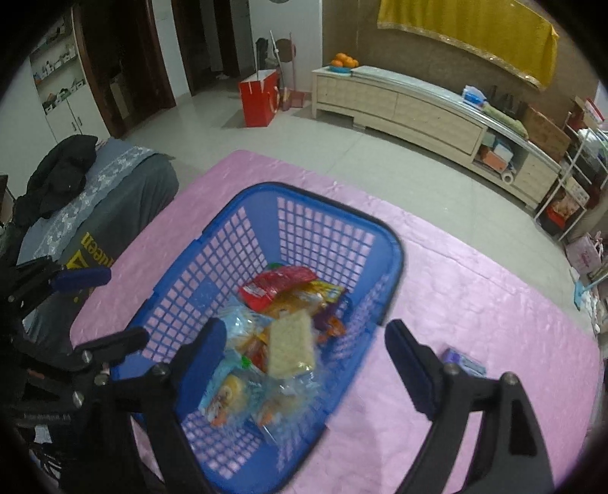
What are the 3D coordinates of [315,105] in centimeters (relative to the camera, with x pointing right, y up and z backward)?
(6.9, 105.7, -136.7)

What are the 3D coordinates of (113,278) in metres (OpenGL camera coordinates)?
(-0.351, -0.037, -0.319)

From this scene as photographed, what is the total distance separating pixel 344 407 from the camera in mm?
227

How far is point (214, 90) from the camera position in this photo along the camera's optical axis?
2.119m

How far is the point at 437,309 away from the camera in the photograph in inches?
11.24

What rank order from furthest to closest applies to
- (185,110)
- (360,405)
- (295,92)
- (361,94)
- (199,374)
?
(185,110) > (295,92) > (361,94) > (360,405) > (199,374)

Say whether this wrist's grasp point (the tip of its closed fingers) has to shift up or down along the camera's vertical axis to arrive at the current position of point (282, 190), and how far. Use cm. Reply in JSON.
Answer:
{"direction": "up", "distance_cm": 10.6}

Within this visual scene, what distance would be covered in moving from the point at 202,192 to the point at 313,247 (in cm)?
28.7

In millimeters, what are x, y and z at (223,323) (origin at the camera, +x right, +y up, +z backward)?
(-41, -33, -108)

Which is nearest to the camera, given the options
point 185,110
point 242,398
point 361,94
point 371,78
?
point 242,398

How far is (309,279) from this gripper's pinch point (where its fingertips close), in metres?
0.148

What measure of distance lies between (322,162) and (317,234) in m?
1.014

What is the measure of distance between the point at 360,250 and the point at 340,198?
191 mm

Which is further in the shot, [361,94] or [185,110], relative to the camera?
[185,110]

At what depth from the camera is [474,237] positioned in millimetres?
878

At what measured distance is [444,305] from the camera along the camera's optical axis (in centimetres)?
28.8

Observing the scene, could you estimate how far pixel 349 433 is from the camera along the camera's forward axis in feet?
0.684

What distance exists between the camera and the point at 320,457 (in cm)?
19.3

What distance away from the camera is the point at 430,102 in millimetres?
937

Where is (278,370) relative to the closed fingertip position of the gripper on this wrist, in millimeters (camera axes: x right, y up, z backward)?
(-24, -59, -53)

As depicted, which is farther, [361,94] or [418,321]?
[361,94]

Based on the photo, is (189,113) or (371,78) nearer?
(371,78)

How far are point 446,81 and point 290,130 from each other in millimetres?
1142

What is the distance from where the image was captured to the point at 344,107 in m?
1.267

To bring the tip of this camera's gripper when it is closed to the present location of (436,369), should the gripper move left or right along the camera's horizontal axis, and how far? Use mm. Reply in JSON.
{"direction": "right", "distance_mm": 48}

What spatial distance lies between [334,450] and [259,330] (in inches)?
6.66

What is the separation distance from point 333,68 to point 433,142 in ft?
2.568
